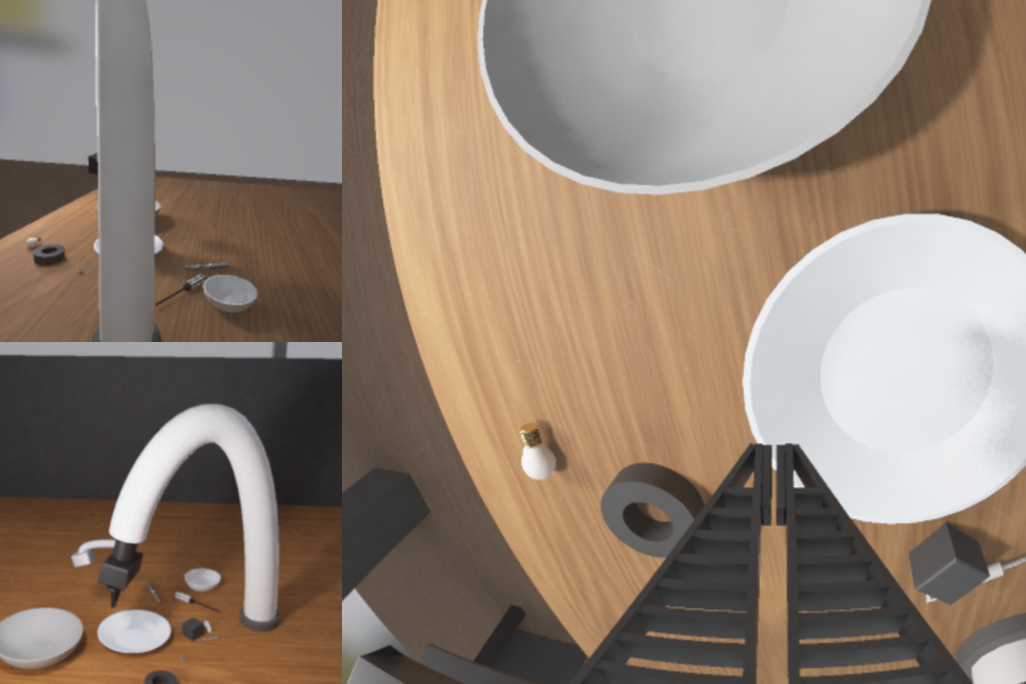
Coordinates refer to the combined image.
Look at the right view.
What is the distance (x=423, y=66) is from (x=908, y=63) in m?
0.29

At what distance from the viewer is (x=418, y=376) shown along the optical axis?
4.206ft

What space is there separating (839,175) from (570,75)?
5.18 inches

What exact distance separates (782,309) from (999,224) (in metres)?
0.11

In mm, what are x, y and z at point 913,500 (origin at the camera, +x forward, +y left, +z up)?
(187, -114, -83)

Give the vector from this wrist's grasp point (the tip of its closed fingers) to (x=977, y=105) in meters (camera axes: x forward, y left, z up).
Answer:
(0.040, -0.101, 0.131)

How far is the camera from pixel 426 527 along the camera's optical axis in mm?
1656

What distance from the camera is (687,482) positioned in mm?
242

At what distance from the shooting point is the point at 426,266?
25.8 cm

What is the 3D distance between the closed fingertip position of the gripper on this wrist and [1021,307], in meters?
0.14

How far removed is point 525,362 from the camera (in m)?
0.25

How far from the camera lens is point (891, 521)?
0.19m

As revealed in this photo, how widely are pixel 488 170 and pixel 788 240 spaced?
173mm

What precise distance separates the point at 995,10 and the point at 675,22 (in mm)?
148

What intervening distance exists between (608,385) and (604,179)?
122 millimetres

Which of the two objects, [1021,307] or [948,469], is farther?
[948,469]

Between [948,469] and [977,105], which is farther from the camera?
[948,469]

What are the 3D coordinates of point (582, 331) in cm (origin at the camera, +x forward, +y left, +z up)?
(23.2, 5.6, 0.6)

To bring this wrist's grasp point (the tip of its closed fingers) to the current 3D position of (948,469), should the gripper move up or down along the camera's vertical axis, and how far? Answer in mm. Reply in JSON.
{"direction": "down", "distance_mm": 40}

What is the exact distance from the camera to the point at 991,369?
6.54 inches

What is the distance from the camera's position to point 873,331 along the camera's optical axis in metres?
0.18

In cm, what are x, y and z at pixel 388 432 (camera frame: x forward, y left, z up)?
(148.3, 123.9, -35.7)

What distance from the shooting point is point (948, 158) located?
0.486 ft
